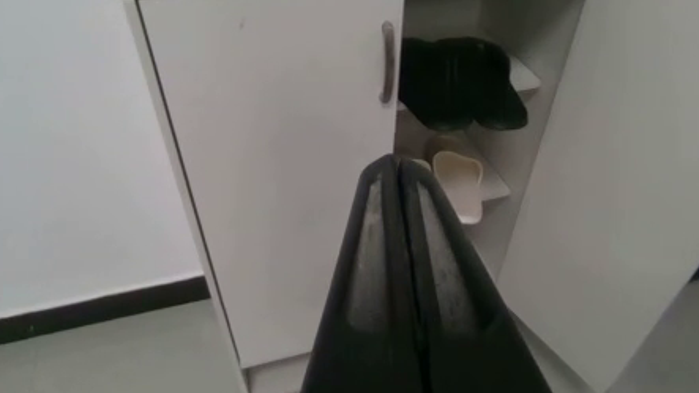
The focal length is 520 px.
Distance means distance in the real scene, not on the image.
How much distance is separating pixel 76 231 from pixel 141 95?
0.279 metres

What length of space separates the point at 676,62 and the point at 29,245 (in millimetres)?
919

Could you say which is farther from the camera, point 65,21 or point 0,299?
point 0,299

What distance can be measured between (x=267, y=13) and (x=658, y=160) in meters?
0.419

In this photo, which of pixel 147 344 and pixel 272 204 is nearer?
pixel 272 204

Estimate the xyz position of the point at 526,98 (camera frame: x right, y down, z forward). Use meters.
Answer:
(0.235, -0.130, 0.684)

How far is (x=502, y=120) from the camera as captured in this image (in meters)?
0.585

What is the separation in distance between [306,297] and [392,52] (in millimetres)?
362

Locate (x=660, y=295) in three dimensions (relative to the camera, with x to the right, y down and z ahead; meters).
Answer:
(0.358, 0.114, 0.590)

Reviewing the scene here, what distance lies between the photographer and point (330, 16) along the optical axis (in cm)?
44.7

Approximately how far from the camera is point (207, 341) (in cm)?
96.1

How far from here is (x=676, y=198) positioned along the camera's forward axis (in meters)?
0.532

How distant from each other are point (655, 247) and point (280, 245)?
0.426m

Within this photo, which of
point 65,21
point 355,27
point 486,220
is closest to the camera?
point 355,27

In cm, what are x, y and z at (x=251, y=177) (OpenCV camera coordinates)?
(-10.0, -2.0, 53.5)

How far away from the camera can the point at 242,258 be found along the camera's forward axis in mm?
612

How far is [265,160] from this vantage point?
0.526 m

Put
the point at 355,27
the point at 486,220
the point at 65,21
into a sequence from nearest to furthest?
the point at 355,27, the point at 65,21, the point at 486,220

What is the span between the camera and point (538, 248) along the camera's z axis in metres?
0.734

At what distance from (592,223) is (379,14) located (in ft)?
1.244

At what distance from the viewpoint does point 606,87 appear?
1.825 ft

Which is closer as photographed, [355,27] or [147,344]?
[355,27]

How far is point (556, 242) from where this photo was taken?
27.62 inches
